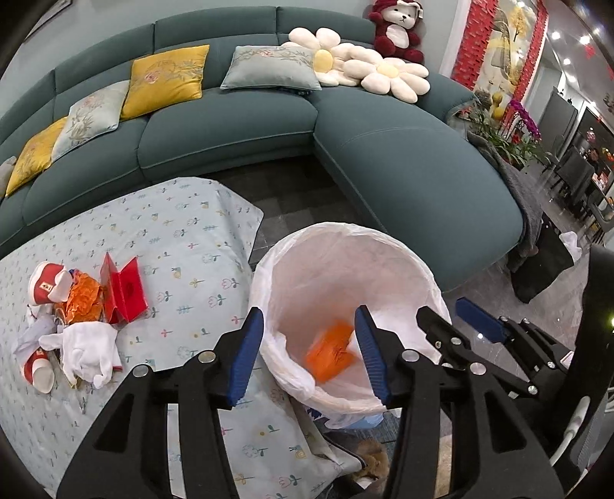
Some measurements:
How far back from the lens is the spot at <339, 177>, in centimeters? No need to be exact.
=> 75 cm
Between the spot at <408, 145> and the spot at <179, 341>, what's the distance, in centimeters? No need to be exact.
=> 77 cm
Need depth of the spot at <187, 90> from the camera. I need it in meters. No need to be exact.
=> 0.73 m
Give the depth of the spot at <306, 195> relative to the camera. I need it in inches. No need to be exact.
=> 42 in
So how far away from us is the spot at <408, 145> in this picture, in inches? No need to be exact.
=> 26 in
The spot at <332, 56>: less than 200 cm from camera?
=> Yes
